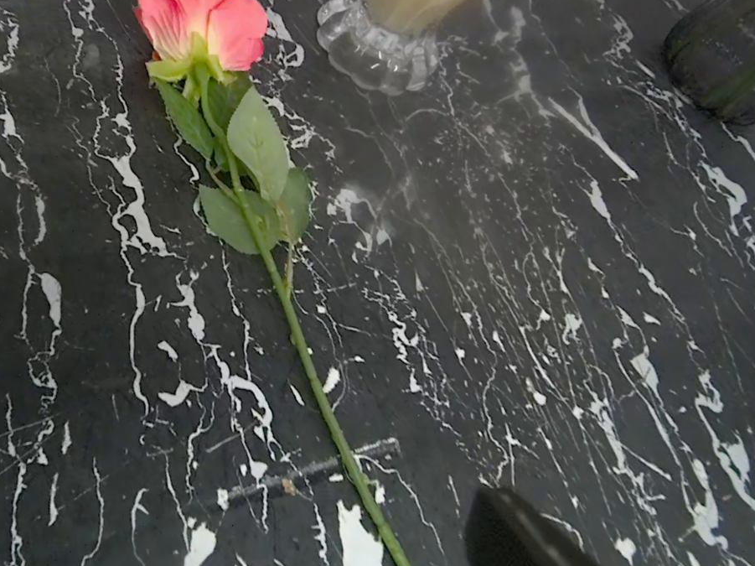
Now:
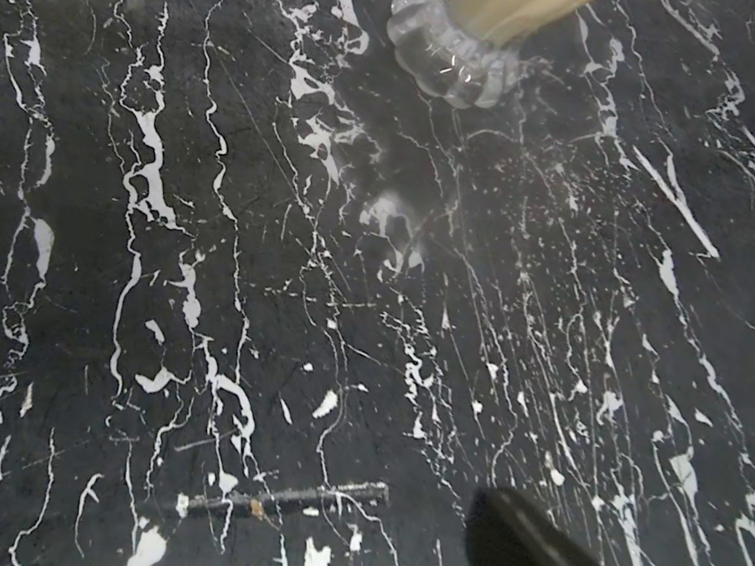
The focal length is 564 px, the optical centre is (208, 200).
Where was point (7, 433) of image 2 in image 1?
[54, 472]
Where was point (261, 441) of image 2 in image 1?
[280, 426]
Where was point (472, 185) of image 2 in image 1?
[418, 161]
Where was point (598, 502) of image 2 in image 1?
[578, 411]
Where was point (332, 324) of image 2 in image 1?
[321, 309]
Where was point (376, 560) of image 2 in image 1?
[400, 506]
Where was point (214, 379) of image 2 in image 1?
[228, 381]
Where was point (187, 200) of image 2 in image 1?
[173, 228]
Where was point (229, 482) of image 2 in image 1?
[259, 469]
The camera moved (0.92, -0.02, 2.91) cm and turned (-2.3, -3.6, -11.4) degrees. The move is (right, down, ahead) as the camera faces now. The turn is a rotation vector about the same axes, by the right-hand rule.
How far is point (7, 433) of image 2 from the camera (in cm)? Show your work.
In image 1: (54, 472)
Lens distortion: small, but non-square pixels can throw off triangulation
Depth by eye ≈ 22.8 cm
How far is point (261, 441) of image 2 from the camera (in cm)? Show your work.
In image 1: (280, 426)
Lens distortion: small, but non-square pixels can throw off triangulation
Depth by eye ≈ 24.9 cm
